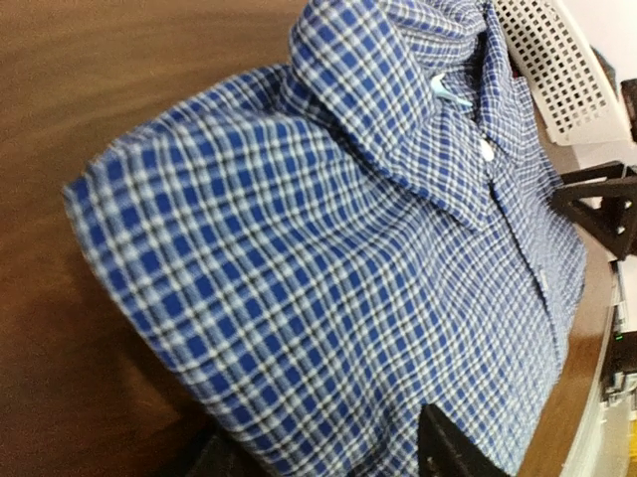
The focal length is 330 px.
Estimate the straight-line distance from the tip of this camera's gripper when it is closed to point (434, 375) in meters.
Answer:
0.04

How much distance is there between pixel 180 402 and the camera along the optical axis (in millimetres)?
89

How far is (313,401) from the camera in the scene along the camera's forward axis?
0.08 metres

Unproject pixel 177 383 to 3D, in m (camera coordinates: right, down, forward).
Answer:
(-0.046, 0.042, 0.091)

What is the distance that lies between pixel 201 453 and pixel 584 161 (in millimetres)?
705

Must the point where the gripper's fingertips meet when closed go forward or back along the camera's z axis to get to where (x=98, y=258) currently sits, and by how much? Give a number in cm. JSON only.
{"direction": "back", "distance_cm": 3.4}

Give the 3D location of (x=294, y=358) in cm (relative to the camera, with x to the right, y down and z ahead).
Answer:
(-0.8, 2.8, 8.3)

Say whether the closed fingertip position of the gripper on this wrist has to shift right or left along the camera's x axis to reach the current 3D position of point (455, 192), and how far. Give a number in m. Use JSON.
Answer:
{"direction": "right", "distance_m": 0.052}

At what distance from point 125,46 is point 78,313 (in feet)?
0.33

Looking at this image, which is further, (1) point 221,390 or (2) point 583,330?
(2) point 583,330

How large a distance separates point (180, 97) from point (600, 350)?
0.56 m

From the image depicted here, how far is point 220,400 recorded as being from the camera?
0.07 metres

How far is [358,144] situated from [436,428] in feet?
0.29

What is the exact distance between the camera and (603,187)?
19.1 centimetres

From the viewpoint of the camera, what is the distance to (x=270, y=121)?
0.283 feet

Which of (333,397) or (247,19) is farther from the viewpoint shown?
(247,19)

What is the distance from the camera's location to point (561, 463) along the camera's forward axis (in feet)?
0.78

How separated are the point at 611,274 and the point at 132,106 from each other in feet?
2.40

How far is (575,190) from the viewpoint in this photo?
0.21m

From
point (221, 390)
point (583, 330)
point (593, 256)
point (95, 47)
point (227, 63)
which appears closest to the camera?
point (221, 390)

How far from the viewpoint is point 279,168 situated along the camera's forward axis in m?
0.09

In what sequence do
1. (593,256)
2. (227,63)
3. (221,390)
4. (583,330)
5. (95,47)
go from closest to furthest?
(221,390), (95,47), (227,63), (583,330), (593,256)

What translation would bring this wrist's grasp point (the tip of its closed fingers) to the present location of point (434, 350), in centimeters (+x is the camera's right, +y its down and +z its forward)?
(3.9, -1.5, 2.5)

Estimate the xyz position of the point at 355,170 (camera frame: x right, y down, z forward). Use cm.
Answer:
(1.0, -2.7, 11.2)

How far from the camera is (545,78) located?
320mm

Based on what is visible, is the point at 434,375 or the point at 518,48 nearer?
the point at 434,375

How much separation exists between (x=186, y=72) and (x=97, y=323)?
0.318 ft
